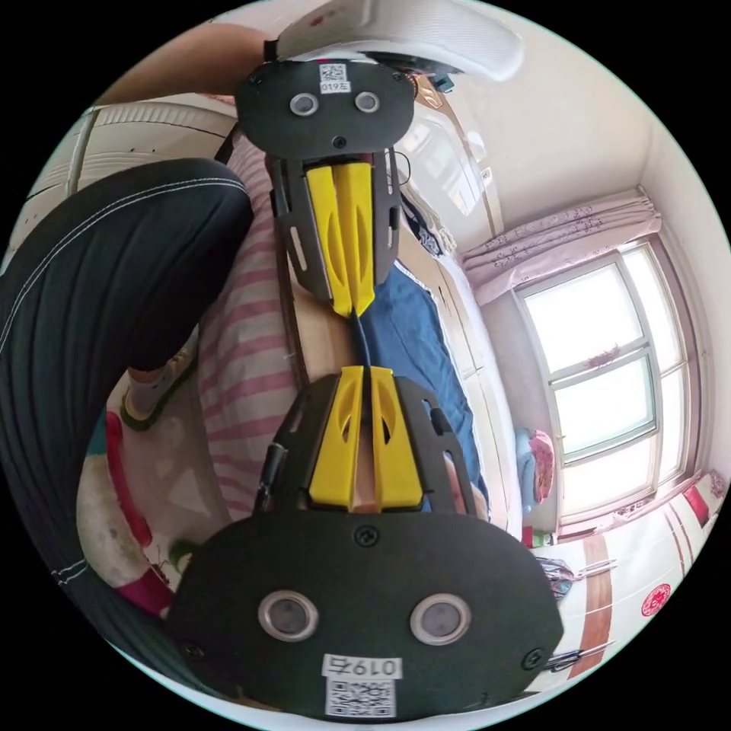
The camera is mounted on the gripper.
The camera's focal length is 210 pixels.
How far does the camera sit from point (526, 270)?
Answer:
676.4 centimeters
